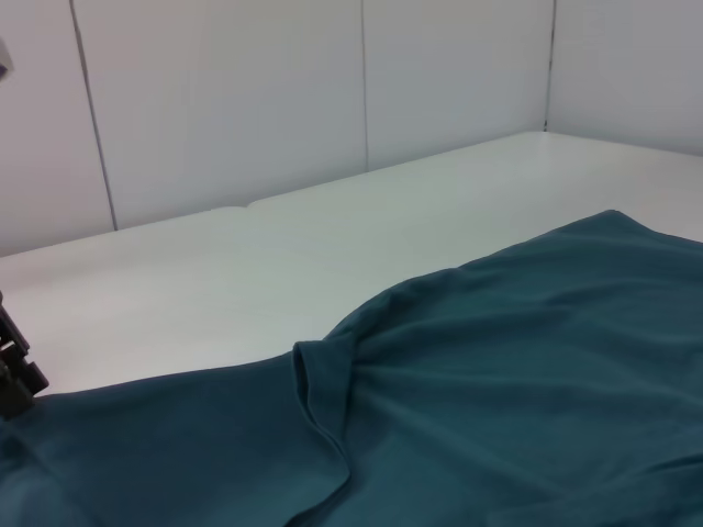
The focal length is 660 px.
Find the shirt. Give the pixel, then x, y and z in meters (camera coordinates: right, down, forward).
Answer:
[495,383], at (0.090, 0.078, 0.437)

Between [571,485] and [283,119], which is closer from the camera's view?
[571,485]

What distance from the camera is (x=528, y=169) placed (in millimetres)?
969

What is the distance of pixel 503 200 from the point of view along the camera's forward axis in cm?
84.1

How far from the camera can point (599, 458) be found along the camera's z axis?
369 millimetres

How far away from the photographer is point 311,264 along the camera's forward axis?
0.675 metres

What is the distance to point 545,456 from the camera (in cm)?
37.3

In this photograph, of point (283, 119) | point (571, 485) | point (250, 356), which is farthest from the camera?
point (283, 119)

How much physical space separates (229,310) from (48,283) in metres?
0.206

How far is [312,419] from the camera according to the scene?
397 mm

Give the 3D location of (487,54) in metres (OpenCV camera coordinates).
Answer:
(0.211, -0.345, 1.094)

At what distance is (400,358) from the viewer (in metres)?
0.476

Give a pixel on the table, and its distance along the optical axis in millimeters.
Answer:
(276, 253), 710 millimeters

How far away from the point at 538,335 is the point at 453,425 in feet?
0.439

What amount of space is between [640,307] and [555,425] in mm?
186

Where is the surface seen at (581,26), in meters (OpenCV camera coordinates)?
(0.367, -0.392, 1.105)

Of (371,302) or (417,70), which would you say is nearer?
(371,302)

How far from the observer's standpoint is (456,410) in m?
0.415

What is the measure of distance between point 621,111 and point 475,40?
262mm
